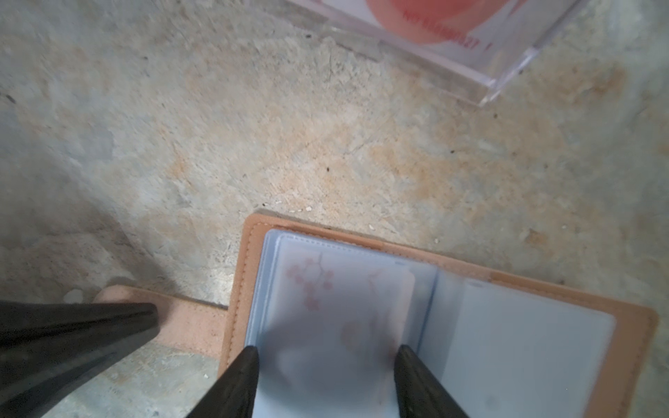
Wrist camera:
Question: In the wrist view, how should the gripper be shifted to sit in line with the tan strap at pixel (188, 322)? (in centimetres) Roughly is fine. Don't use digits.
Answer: six centimetres left, zero centimetres up

